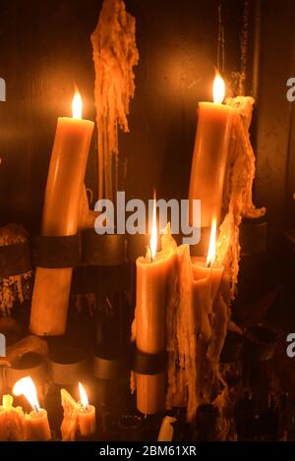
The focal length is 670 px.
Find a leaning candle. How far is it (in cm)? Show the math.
Position in the image: (61, 218)
Endpoints: (45, 334), (79, 94)
Span in the image = sqrt((79 - 45)^2 + (334 - 94)^2) = 242 px
Physical span ≈ 26.1 cm
Depth = focal length * physical span / span in the image = 670 * 26.1 / 242 = 72.3 cm
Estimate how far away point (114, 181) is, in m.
0.792
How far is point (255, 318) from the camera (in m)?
0.827
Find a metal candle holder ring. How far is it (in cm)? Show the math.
Position in the image: (57, 252)
Endpoints: (33, 252), (79, 251)
Span in the image = sqrt((79 - 33)^2 + (252 - 251)^2) = 46 px
Physical span ≈ 4.9 cm
Depth = focal length * physical span / span in the image = 670 * 4.9 / 46 = 71.4 cm
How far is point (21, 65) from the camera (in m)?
0.761
